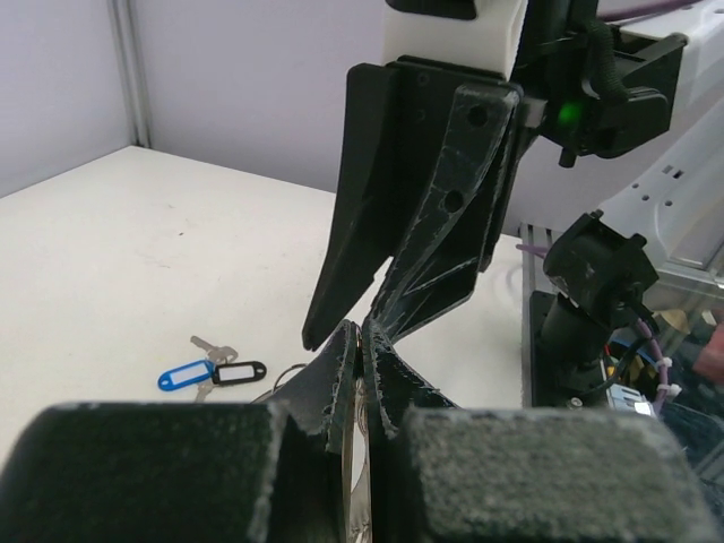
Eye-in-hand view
depth to the point at column 196, row 140:
0.825m.
the point at column 35, row 37 depth:
0.610m.
the point at column 348, row 175 vs the point at column 130, row 91 closest:
The point at column 348, row 175.
